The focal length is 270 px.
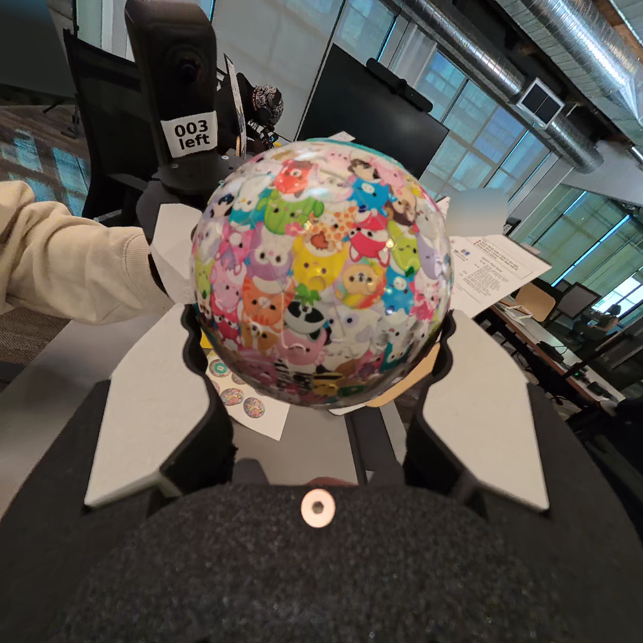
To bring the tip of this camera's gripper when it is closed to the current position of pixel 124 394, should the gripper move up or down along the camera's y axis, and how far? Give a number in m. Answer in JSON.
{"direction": "down", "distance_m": 0.030}

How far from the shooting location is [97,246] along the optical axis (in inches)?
11.56

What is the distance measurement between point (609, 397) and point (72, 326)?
2746mm

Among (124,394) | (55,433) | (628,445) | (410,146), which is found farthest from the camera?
(410,146)

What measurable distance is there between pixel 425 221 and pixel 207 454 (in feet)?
0.330

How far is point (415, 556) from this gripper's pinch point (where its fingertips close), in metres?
0.112

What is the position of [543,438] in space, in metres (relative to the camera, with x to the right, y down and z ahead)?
(0.054, 0.029, 0.066)

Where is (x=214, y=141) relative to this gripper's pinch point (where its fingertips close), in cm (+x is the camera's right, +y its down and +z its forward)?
(-8.5, -13.4, 7.3)

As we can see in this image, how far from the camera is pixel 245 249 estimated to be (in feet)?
0.296

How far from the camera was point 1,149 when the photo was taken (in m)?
2.010

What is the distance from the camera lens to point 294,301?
0.088m

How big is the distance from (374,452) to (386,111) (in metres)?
3.954

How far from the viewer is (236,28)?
12.172 ft

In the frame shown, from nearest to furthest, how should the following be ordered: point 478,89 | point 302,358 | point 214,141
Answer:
point 302,358 → point 214,141 → point 478,89

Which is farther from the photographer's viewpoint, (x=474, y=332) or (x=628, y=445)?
(x=628, y=445)

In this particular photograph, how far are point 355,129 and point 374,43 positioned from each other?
1834 mm

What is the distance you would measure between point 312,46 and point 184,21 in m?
5.336

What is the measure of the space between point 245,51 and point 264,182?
5.450m

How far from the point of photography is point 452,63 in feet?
13.585

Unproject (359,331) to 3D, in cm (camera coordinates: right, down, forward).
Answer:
(1.3, 0.3, 9.1)

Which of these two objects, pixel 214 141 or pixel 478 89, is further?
pixel 478 89

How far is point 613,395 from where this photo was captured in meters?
1.896

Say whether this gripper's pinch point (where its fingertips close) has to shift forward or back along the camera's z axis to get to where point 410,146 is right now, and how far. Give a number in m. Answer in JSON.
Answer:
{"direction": "forward", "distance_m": 3.375}

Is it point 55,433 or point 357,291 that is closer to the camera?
point 357,291

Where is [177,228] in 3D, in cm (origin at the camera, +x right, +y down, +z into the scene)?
(-8.8, -5.7, 16.5)

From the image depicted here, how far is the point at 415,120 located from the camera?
11.001 ft

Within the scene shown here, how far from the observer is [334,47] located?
2.897 metres
